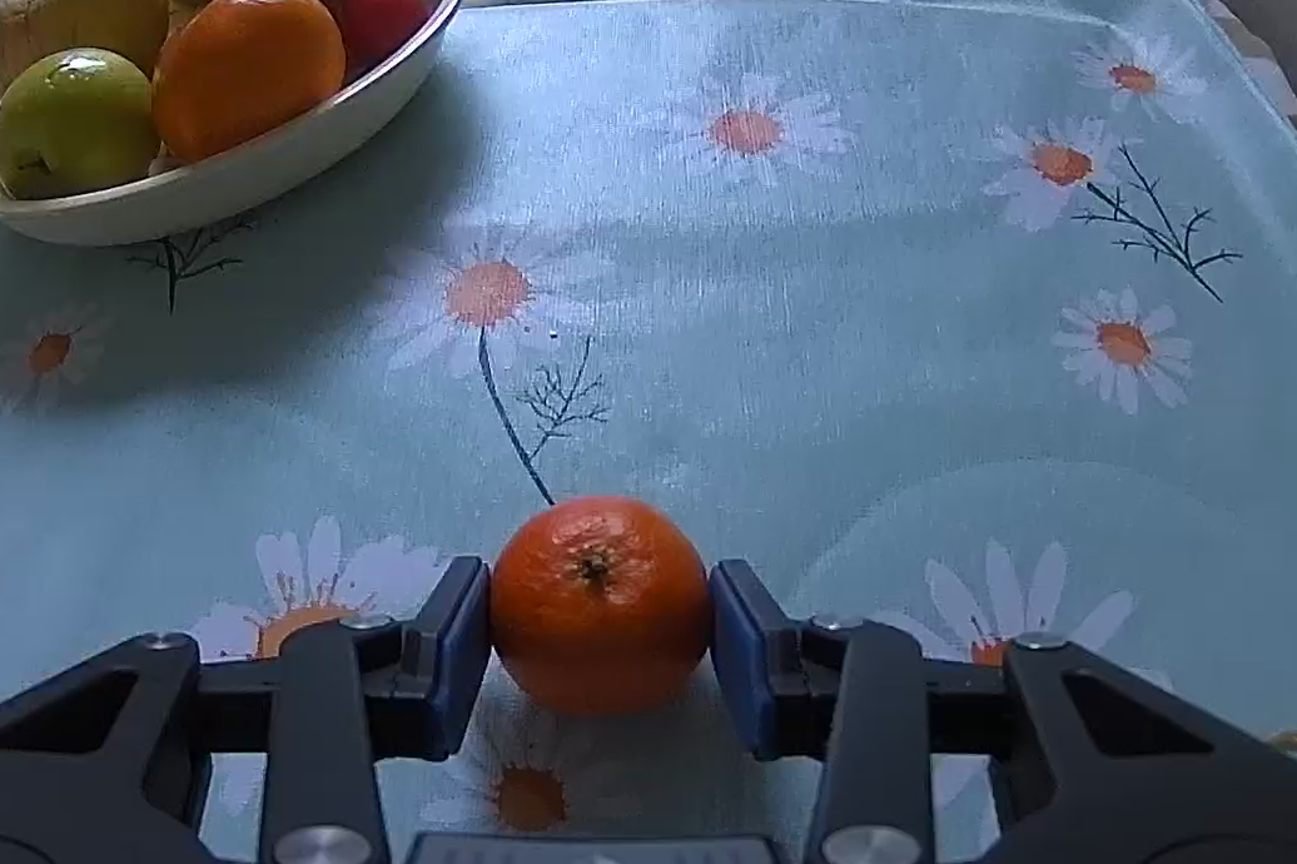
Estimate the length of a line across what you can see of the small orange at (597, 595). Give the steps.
Physical size: about 3.3 cm
Edges: (589, 498), (609, 714)
Size in pixels = sqrt((609 - 589)^2 + (714 - 498)^2) = 217 px
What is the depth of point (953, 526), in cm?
18.1
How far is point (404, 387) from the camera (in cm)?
21.8
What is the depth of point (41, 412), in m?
0.22
